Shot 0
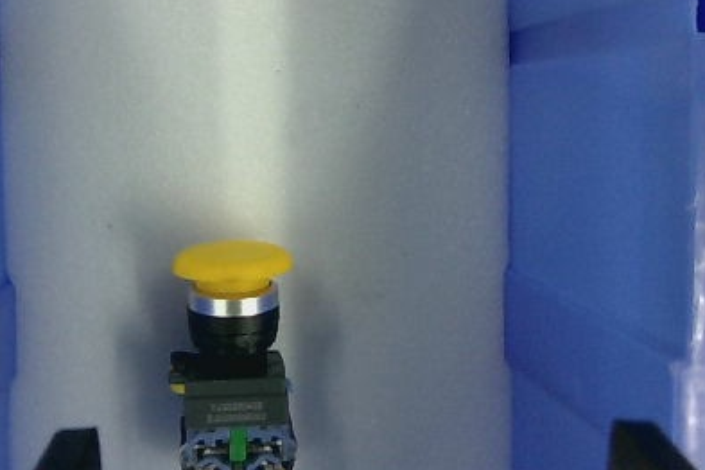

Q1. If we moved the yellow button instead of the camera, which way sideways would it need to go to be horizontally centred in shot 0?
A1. right

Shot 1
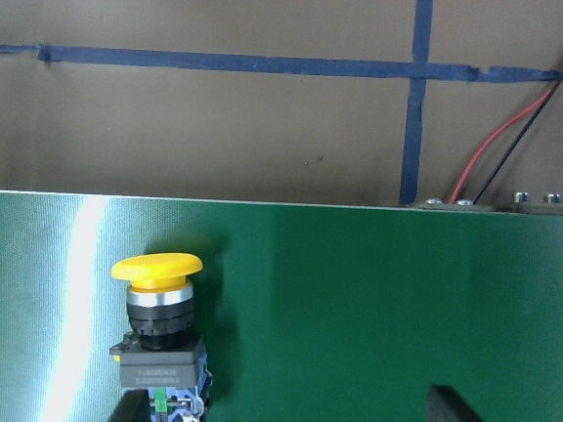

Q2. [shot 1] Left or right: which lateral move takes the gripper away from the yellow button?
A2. right

